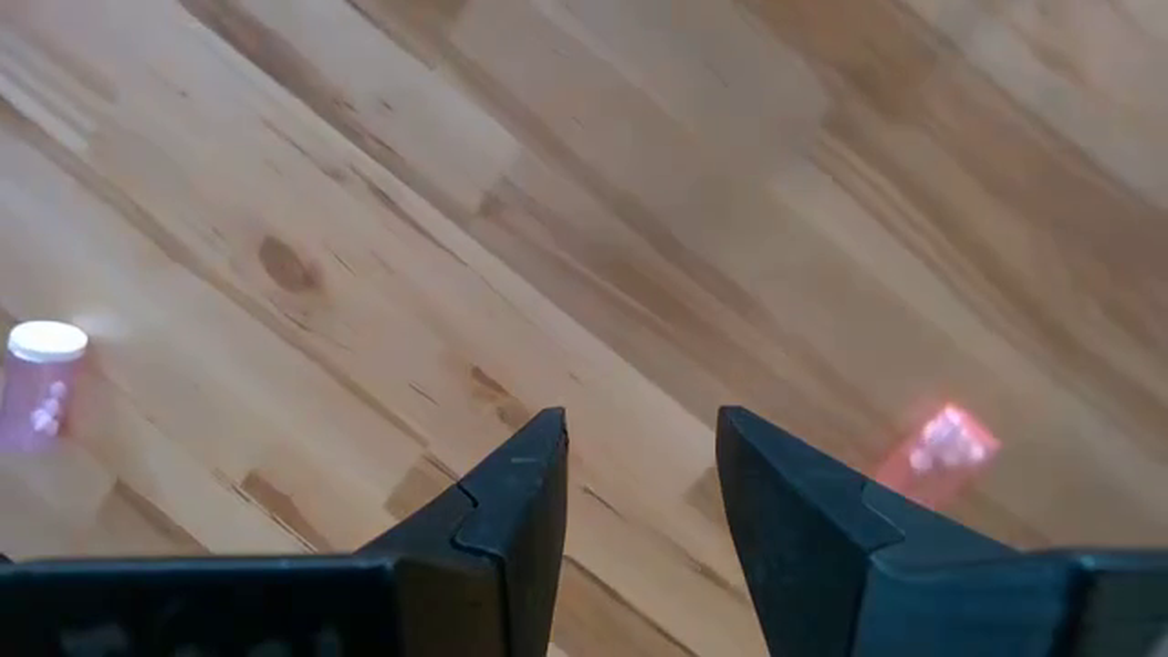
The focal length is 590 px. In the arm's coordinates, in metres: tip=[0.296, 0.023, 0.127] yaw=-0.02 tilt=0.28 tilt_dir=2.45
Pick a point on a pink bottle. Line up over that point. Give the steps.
Pink bottle: pixel (46, 344)
Going straight down, the gripper lands at: (697, 315)
Gap right in the image ~ -0.300 m
Gap up in the image ~ -0.021 m
Image right, in the arm's axes = (cos(yaw), sin(yaw)) = (cos(-0.02), sin(-0.02)) = (1.000, -0.020)
Image up, in the arm's axes = (-sin(yaw), cos(yaw)) = (0.020, 1.000)
Move = gap right * image right + gap up * image up = -0.300 * (1.000, -0.020) + (-0.021) * (0.020, 1.000) = (-0.300, -0.015) m
New position = tip + move = (0.296, 0.023) + (-0.300, -0.015) = (-0.004, 0.008) m
Length of the move = sqrt((-0.300)**2 + (-0.015)**2) = 0.300 m
Lined up to begin with (within 0.02 m)? 0.300 >= 0.02, so no
